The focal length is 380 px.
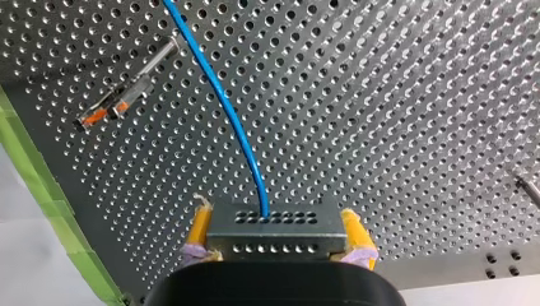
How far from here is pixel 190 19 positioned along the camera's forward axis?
1.192 feet

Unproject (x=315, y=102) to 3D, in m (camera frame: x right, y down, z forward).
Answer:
(0.046, -0.064, 0.400)

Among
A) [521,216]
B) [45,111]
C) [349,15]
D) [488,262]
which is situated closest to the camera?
[349,15]

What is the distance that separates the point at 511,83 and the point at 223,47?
28.4cm

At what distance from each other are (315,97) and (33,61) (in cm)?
29.2

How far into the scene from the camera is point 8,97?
420 mm

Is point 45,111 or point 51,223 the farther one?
point 51,223

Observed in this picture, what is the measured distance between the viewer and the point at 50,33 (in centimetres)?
37.8

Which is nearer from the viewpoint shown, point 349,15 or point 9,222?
point 349,15

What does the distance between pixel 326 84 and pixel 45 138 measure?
326mm

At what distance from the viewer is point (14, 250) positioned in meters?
0.560

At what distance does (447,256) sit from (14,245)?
604 mm

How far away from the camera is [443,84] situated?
1.252 feet

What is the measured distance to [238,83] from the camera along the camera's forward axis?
39.4cm

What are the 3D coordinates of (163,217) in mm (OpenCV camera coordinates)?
(-141, 70, 500)

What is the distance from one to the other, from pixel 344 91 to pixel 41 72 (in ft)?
1.033

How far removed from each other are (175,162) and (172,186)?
34 mm

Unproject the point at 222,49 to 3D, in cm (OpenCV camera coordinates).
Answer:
(-4.8, -11.2, 37.6)

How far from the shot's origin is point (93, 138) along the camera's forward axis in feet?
1.449

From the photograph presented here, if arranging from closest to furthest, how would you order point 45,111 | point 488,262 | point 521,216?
point 45,111
point 521,216
point 488,262

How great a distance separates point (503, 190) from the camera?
44.4 cm

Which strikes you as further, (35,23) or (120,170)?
(120,170)

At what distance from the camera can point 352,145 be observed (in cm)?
42.5
